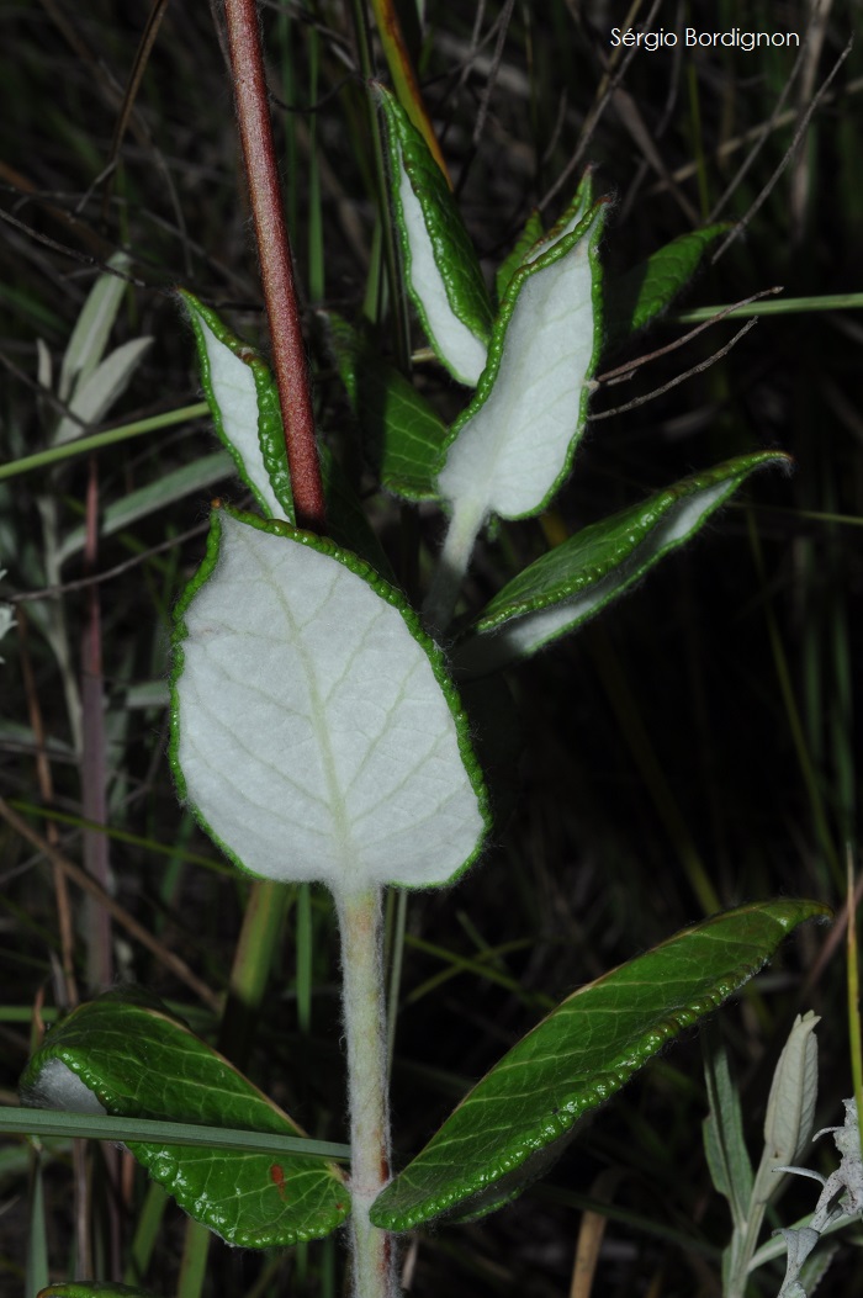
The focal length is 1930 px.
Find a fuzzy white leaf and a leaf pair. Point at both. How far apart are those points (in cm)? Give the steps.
Fuzzy white leaf: at (318, 719), depth ~ 24.3 cm
Leaf pair: at (470, 1134), depth ~ 25.0 cm
Difference in the image plane ~ 5.7 cm
Depth difference = 25.0 - 24.3 = 0.7 cm
Distance = sqrt(difference in the image plane**2 + depth difference**2) = sqrt(5.7**2 + 0.7**2) = 5.7 cm
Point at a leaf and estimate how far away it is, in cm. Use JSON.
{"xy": [582, 1060], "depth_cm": 24.5}
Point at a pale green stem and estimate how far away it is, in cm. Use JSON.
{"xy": [453, 563], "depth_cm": 27.2}
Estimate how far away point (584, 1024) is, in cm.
25.3
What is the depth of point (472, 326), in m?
0.271
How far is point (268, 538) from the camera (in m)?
0.226
